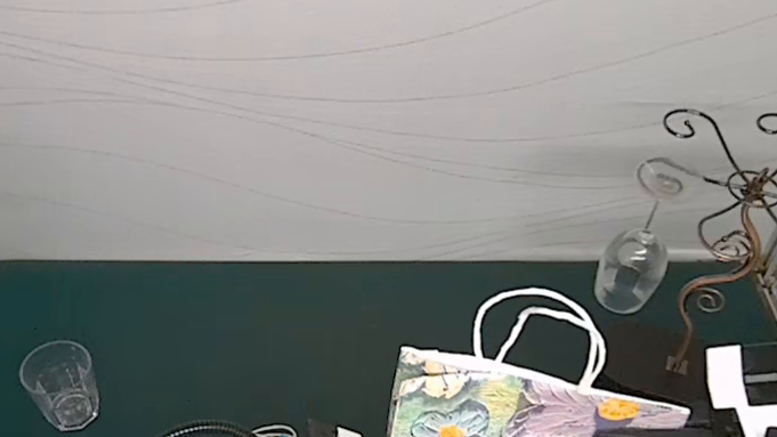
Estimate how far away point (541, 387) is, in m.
0.596
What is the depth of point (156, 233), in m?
1.231
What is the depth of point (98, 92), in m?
1.040
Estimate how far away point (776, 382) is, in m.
0.512
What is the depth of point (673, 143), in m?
0.906
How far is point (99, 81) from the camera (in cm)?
103.3
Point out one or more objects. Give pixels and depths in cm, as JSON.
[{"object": "wine glass", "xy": [632, 265], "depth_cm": 95.4}]
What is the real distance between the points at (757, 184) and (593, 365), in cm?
43.5
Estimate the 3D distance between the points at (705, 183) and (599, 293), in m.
0.171
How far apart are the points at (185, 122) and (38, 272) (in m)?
0.346
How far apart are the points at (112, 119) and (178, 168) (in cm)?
11.5
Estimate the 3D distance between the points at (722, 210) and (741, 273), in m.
0.131
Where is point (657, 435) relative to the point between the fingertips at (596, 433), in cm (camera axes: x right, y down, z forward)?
3.5, -0.1, -2.8
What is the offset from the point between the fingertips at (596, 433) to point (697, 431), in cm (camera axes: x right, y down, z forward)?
5.9, -0.5, -3.9
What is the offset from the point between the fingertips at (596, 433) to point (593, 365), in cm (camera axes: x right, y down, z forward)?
-1.8, -5.2, -5.5
